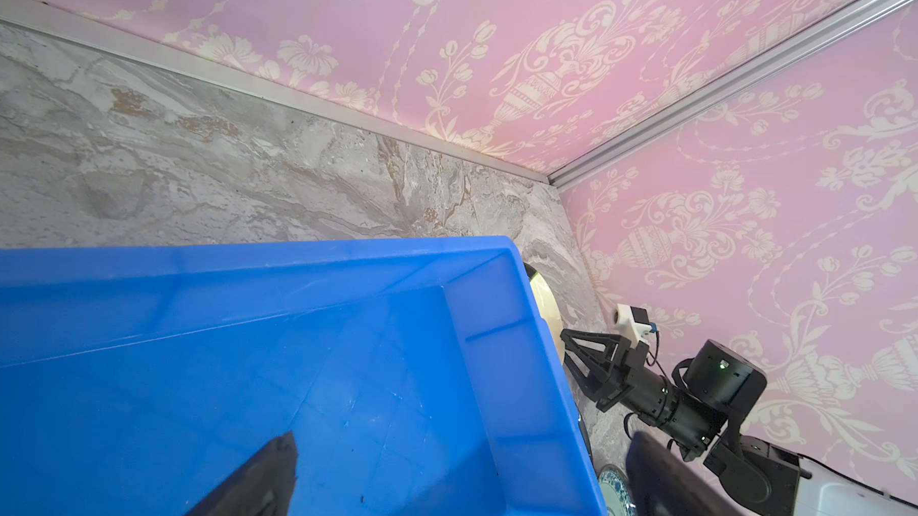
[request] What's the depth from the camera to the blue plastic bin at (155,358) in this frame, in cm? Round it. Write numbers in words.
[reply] eighteen centimetres
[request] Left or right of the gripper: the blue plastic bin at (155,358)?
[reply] left
